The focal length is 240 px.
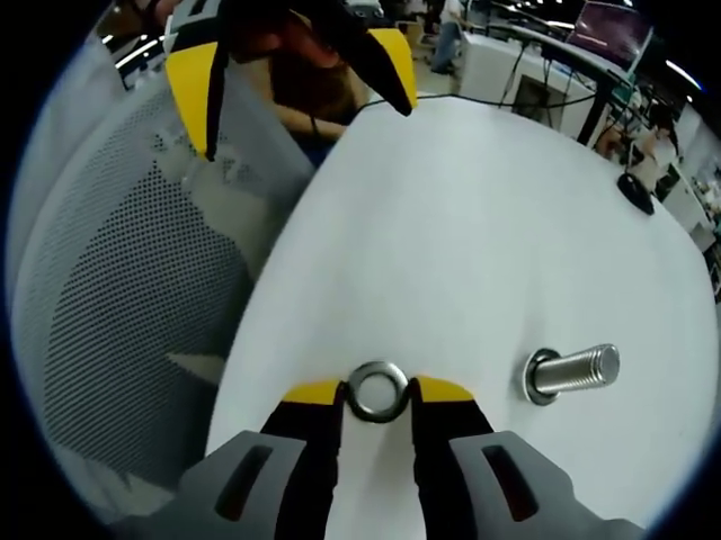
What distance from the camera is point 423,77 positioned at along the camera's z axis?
238.4 centimetres

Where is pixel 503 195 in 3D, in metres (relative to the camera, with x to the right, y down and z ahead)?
(0.120, -0.072, 0.181)

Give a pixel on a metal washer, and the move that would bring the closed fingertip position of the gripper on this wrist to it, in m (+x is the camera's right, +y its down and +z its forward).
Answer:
[377, 389], offset (0.001, 0.001, -0.005)

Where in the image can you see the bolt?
[569, 371]

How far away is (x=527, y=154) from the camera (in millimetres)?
213

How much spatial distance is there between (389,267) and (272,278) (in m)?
0.080

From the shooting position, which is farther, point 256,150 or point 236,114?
point 256,150

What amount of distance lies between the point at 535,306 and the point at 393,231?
11.5 centimetres

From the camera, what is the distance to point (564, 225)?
164 mm

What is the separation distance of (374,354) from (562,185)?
270 millimetres

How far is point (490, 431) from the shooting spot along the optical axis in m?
0.058

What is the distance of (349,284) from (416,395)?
8.1 centimetres

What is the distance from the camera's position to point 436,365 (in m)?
0.125

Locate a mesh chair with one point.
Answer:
[134, 281]

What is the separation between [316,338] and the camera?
136mm

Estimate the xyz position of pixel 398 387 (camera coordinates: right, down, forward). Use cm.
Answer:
(1.6, 6.1, 11.9)

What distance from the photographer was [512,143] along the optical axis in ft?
0.731

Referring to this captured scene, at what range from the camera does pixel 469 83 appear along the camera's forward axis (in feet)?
4.748

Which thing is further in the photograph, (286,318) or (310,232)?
(310,232)

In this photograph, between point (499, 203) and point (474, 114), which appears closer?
point (499, 203)
